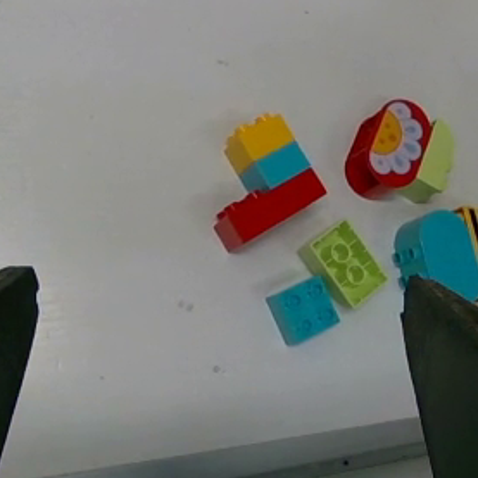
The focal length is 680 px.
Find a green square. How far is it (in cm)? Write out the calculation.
Location: (337, 254)
Endpoints: (321, 235), (366, 297)
Size in the image = sqrt((366 - 321)^2 + (297 - 235)^2) = 77 px
True size ≈ 4.6 cm
Distance = focal length * true size / size in the image = 680 * 4.6 / 77 = 40.6 cm
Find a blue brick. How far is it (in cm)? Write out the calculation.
Location: (302, 309)
Endpoints: (276, 323), (329, 299)
Size in the image = sqrt((329 - 276)^2 + (323 - 299)^2) = 58 px
True size ≈ 3.5 cm
Distance = focal length * true size / size in the image = 680 * 3.5 / 58 = 41.0 cm
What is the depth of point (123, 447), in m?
0.369
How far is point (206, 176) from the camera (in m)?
0.420
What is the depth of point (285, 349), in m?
0.411
